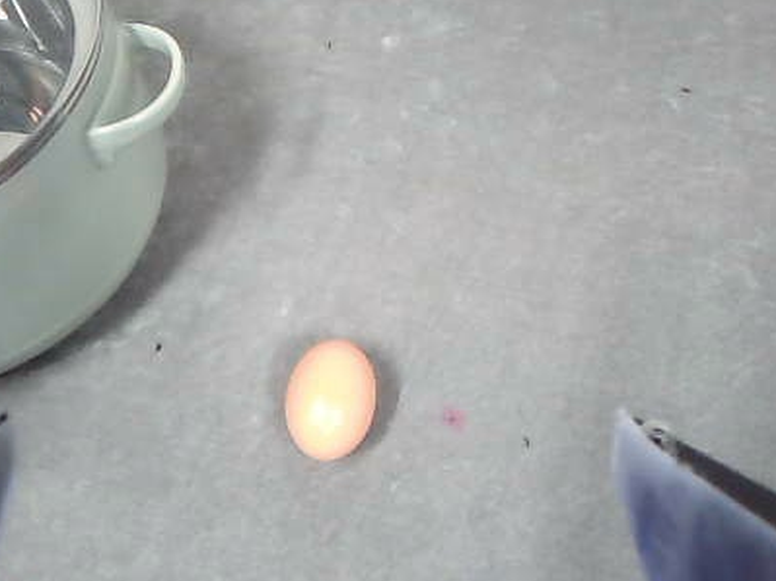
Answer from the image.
**Question:** Right or left: which way to slide the gripper toward the pot near (30,251)?
**Answer:** left

**Question:** The pot near (30,251): how far in front of the fingers, along the direction the hand points, in millimetres?
**Answer:** roughly 251 millimetres

